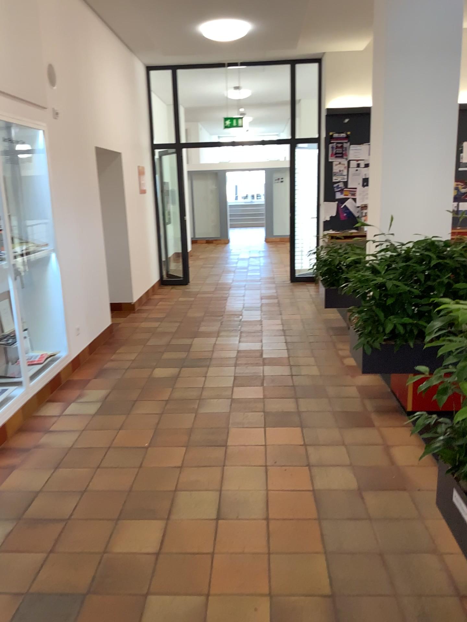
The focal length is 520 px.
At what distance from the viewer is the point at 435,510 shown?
257cm

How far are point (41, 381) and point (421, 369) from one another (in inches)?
116

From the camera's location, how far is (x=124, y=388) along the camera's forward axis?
430 cm

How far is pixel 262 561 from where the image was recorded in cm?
228

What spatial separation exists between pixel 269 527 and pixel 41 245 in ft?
10.0

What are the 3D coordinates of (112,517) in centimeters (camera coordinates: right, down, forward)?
(-61, 108, 262)

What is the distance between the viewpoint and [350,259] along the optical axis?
3967 mm

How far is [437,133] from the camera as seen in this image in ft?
13.7

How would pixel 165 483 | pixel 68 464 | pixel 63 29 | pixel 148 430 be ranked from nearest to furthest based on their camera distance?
pixel 165 483, pixel 68 464, pixel 148 430, pixel 63 29

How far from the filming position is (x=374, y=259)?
3652 mm

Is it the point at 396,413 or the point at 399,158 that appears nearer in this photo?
the point at 396,413

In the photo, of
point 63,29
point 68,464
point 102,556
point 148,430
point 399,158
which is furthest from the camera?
point 63,29

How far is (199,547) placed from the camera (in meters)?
2.39

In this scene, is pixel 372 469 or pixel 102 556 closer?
pixel 102 556

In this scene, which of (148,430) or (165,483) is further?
(148,430)

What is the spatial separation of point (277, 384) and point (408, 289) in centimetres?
139

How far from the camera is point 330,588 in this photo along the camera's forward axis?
6.95ft

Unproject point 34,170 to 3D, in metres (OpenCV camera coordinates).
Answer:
(-1.66, -1.12, 4.32)

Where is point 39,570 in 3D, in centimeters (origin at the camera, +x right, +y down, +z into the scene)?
(-85, 117, 226)

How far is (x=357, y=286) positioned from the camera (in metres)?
3.69

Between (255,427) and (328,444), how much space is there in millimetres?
527

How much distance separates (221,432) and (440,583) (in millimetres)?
1677

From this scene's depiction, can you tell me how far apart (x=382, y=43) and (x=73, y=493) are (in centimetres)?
391
